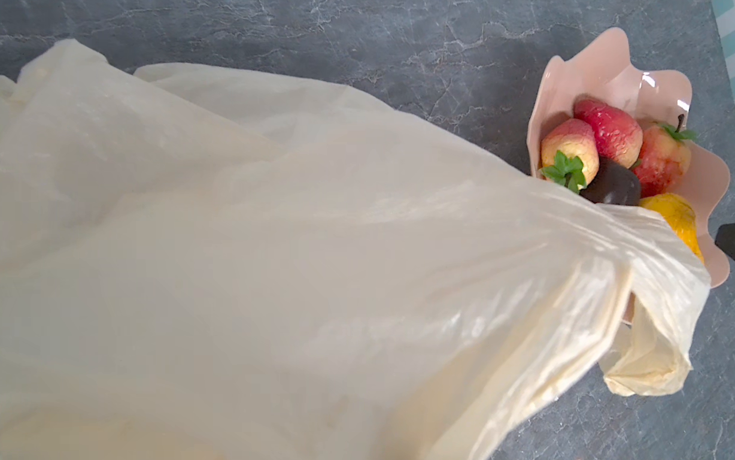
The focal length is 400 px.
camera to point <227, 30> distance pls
about 12.0 in
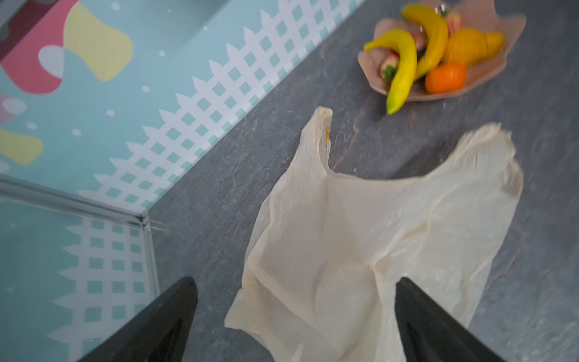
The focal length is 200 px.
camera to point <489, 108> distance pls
about 13.7 in
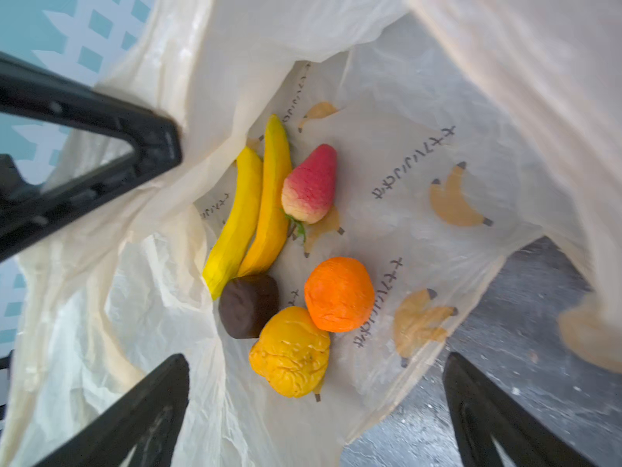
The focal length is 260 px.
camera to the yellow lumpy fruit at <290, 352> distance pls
about 8.3 in
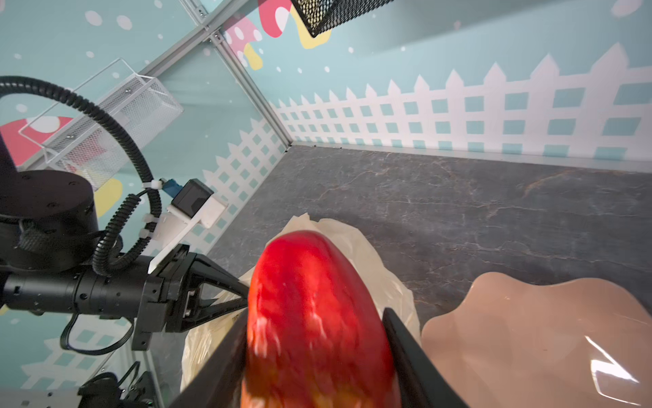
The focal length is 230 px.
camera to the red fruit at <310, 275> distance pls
about 3.2 in
